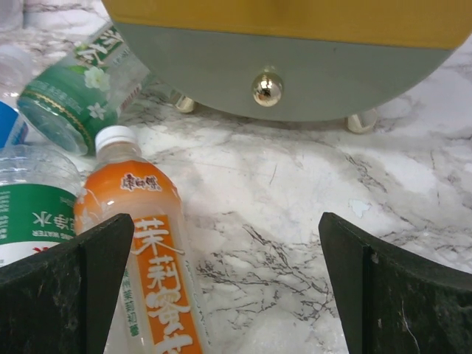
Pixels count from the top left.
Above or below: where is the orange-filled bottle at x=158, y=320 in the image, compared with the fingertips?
below
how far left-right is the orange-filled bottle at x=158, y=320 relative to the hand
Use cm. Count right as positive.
-2.9
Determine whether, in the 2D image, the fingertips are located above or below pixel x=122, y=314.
above
